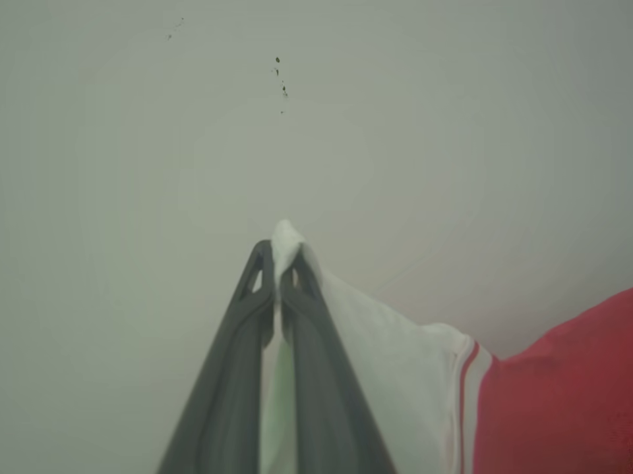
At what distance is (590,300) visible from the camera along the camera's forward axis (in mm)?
350

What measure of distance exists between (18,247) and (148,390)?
0.664ft

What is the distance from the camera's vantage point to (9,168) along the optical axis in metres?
0.30

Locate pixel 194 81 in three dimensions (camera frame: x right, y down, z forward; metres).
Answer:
(-0.135, -0.174, 0.341)

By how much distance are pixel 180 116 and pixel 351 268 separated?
24.7cm

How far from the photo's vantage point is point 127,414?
261 millimetres

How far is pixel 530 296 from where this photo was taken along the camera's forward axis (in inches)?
13.20

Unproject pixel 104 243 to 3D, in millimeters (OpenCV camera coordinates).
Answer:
(-216, 7, 309)

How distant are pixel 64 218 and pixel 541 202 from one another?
0.52 metres

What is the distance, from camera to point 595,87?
413mm

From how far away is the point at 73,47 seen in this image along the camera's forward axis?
1.029 ft

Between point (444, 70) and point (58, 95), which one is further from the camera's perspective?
point (444, 70)

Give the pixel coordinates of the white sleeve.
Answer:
(388, 342)

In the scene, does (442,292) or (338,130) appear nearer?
(442,292)

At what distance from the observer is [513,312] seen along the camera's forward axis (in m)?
0.33

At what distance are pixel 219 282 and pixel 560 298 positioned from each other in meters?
0.34

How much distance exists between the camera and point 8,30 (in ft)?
0.97
